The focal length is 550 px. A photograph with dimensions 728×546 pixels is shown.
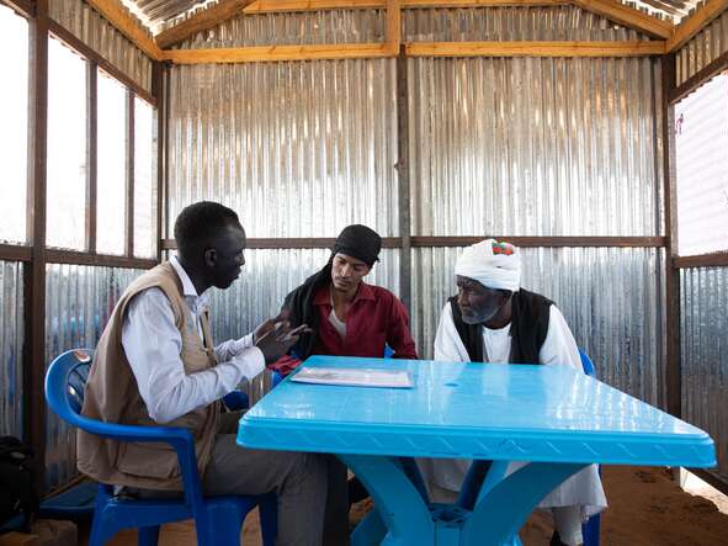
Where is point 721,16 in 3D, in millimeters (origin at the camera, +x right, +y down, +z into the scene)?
(2688, -1929, 4198)

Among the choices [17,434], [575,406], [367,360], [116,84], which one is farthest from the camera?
[116,84]

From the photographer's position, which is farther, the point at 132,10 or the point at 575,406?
the point at 132,10

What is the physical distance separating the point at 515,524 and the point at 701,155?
398cm

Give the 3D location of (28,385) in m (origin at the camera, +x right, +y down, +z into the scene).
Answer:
(-2.05, 0.68, 3.33)

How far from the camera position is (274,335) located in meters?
2.20

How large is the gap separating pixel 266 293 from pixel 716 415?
12.4ft

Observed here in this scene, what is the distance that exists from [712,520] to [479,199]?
2942mm

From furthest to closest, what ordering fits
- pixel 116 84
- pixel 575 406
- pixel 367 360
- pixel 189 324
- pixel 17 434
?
1. pixel 116 84
2. pixel 17 434
3. pixel 367 360
4. pixel 189 324
5. pixel 575 406

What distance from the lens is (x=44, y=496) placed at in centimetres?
347

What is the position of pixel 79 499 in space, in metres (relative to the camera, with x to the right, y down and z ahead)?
(-1.78, 1.42, 3.42)

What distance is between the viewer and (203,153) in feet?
16.9

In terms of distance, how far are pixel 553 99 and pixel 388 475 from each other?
4294 millimetres

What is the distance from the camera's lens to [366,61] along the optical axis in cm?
506

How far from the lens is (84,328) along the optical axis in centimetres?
394

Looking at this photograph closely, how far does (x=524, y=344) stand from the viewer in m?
2.71

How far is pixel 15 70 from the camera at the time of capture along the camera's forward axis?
3310 millimetres

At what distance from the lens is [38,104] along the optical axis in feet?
11.2

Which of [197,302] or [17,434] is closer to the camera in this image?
[197,302]

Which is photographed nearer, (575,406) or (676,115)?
(575,406)

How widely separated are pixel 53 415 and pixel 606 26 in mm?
5522

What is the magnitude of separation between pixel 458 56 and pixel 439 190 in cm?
123

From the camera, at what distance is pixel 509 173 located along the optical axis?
5011 millimetres
